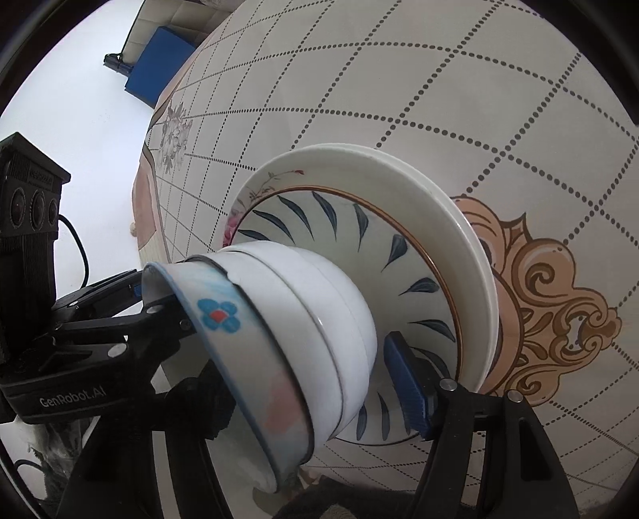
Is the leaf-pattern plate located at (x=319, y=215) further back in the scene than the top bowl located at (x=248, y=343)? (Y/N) Y.
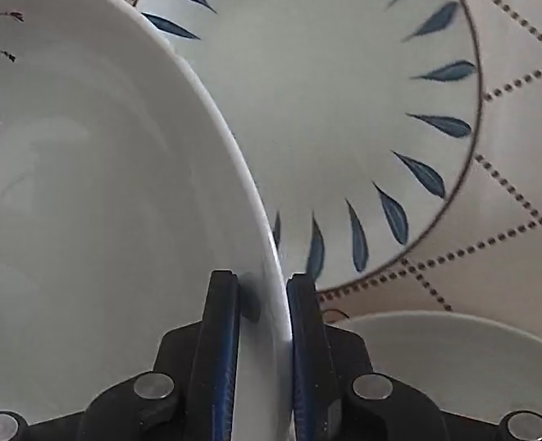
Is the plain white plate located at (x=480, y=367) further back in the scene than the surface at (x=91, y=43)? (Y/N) Y.
